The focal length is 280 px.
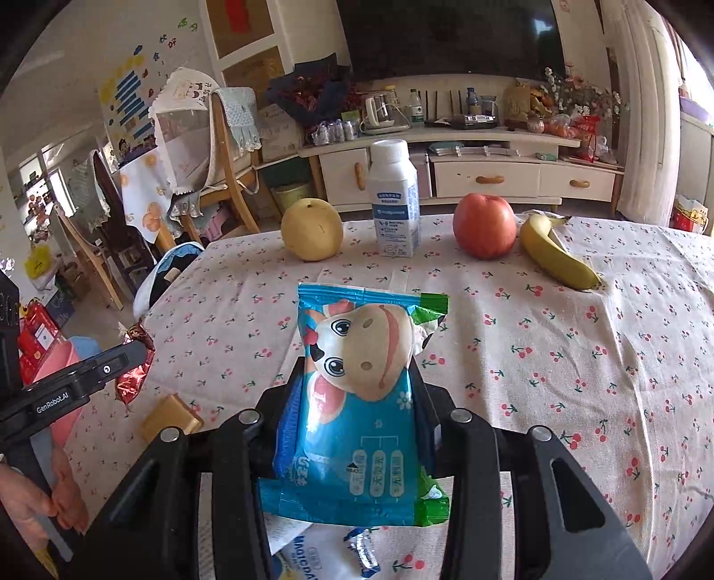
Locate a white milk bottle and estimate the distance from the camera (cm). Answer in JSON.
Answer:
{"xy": [395, 200], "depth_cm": 27.9}

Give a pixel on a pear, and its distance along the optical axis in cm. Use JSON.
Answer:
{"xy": [312, 229], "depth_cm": 32.0}

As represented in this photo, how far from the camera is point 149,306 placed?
1.358ft

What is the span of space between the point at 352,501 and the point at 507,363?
167 millimetres

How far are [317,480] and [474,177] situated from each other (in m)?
1.359

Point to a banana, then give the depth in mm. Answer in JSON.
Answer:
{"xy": [558, 258], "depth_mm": 230}

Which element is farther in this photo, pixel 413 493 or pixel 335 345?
pixel 335 345

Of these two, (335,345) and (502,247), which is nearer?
(335,345)

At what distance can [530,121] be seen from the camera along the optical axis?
3.146 ft

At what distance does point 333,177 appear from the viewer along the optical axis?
1.284 meters

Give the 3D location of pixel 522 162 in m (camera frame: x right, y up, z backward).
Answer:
(0.781, 0.638, -1.033)

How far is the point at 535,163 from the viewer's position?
40.07 inches

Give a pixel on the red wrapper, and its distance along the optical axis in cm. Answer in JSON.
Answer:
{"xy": [134, 379], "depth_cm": 14.0}

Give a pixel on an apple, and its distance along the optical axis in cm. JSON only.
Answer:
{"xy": [484, 225], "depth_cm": 26.5}

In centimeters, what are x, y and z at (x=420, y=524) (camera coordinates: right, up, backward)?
(2.2, -8.2, -7.1)

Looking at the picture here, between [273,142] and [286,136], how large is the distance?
88 millimetres

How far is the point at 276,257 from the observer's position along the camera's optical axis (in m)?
0.385

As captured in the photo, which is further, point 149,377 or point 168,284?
point 168,284

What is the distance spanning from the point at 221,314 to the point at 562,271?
0.390 m

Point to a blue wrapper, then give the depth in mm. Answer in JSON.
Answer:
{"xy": [352, 424], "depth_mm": 88}

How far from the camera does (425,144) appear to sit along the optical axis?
1187mm

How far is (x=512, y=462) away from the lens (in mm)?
61

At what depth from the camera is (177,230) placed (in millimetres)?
1285
